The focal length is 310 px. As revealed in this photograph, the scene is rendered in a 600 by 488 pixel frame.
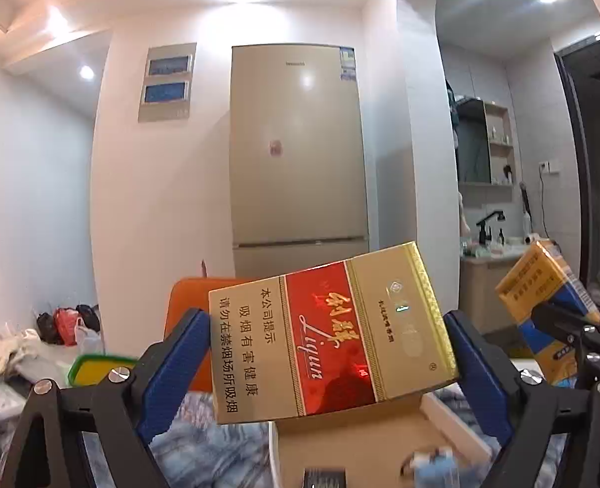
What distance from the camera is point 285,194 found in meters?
1.11

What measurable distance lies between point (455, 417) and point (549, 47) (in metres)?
2.39

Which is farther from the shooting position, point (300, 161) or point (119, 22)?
point (119, 22)

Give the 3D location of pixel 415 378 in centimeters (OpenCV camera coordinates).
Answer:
(3.5, 4.3, 8.4)

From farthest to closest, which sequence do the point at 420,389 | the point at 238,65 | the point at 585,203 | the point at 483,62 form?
1. the point at 483,62
2. the point at 585,203
3. the point at 238,65
4. the point at 420,389

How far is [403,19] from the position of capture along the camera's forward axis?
46.56 inches

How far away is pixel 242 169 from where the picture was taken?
3.566ft

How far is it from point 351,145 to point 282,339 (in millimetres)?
1129

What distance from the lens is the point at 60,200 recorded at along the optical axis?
2.45 metres

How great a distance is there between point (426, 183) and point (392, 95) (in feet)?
1.64

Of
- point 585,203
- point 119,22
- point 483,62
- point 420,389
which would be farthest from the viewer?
point 483,62

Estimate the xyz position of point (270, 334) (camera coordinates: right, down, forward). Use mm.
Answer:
(-11, 32, 106)

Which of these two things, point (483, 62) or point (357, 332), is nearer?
point (357, 332)

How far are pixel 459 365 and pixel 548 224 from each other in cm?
221.8

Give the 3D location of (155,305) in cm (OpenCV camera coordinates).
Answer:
(-82.3, 35.5, 157.6)

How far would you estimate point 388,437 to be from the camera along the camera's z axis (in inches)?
14.18

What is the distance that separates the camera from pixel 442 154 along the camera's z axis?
4.143 ft

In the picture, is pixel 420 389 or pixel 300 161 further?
pixel 300 161

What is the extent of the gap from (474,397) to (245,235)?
1.06 metres

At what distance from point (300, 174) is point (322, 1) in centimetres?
135.6

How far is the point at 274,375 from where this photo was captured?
9.8 cm

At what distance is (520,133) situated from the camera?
1.74 m

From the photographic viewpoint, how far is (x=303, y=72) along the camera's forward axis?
1087 millimetres
